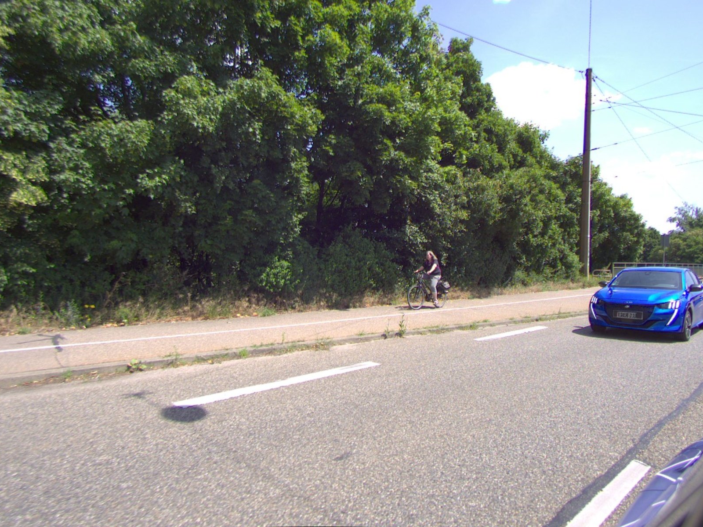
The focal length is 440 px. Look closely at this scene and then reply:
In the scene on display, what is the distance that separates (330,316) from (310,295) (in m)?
1.52

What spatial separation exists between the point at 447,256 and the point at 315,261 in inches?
260

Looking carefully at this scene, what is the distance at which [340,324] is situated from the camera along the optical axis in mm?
9551

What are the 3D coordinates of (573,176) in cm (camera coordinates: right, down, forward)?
(1361, -517, 2789)

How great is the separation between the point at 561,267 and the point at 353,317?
17416mm

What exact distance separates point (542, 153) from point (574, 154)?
23.0 feet

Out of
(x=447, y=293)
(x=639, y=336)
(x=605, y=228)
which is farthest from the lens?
(x=605, y=228)

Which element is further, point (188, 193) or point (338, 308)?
point (338, 308)

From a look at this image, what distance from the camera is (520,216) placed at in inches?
667

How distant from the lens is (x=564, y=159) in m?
26.5

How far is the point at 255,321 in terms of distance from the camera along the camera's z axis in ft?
31.8

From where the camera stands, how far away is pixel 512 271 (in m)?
20.0

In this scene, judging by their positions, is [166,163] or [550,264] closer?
[166,163]

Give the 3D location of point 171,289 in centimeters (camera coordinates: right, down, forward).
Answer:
(-435, 60, 1026)

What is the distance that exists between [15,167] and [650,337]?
12898mm

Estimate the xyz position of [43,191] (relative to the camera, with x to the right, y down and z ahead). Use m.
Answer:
(-6.58, -1.47, 8.85)

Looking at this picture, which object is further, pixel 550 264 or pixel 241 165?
pixel 550 264

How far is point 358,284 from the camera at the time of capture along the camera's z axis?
13.3 meters

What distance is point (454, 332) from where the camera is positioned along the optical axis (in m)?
9.55

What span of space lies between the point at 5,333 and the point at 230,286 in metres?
4.81

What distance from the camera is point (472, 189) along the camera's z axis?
17.0m

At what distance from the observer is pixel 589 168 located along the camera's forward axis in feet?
85.3

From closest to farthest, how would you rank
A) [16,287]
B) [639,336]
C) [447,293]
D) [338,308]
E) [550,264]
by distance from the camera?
[16,287] < [639,336] < [338,308] < [447,293] < [550,264]
